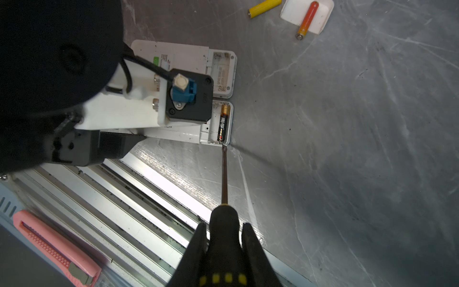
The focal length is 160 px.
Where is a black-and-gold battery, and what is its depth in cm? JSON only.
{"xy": [225, 107], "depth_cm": 20.2}
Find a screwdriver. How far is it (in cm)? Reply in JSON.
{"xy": [223, 271], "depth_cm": 6.2}
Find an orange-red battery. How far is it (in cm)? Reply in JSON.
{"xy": [303, 34], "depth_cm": 19.9}
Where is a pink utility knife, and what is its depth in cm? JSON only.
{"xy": [77, 265], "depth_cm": 20.1}
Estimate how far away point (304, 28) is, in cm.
19.8
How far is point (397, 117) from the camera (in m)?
0.195
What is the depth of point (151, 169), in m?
0.221
